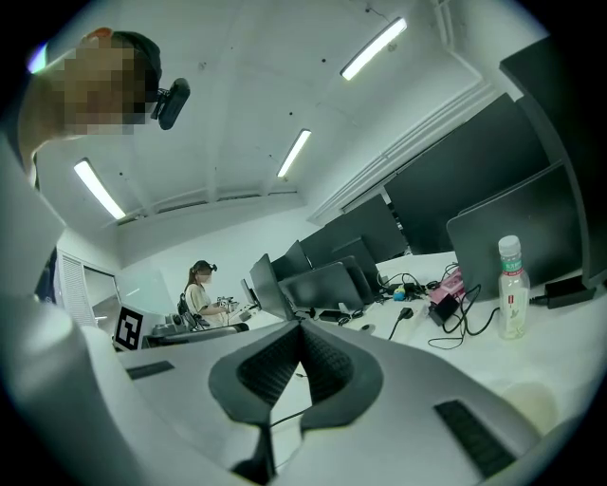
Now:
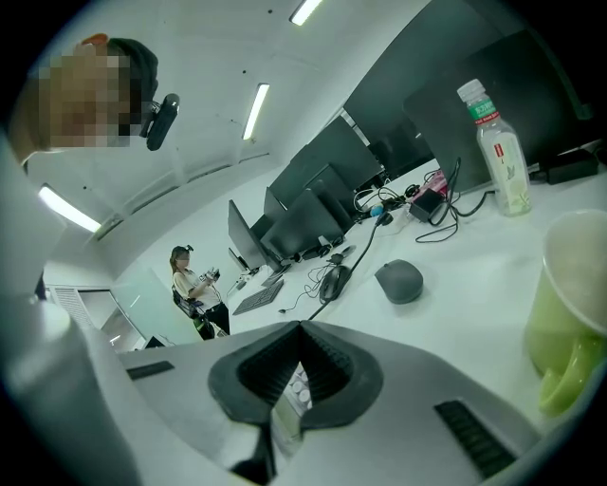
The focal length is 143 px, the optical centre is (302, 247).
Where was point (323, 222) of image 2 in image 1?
[346, 290]
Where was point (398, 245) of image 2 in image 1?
[413, 341]
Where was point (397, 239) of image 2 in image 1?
[413, 335]
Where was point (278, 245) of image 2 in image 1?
[294, 292]
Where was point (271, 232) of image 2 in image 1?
[291, 280]
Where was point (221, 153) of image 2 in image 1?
[254, 182]
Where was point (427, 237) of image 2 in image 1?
[438, 342]
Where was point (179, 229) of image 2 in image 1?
[199, 242]
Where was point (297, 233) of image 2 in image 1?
[318, 293]
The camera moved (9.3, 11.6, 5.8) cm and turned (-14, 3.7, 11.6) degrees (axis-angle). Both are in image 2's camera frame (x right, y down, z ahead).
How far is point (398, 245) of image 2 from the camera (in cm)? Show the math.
Same point in image 1: (413, 341)
Lens distortion: too large to triangulate
Estimated depth ≈ 28.7 cm
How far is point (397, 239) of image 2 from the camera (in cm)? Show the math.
Same point in image 1: (413, 335)
Lens distortion: too large to triangulate
Estimated depth ≈ 30.5 cm
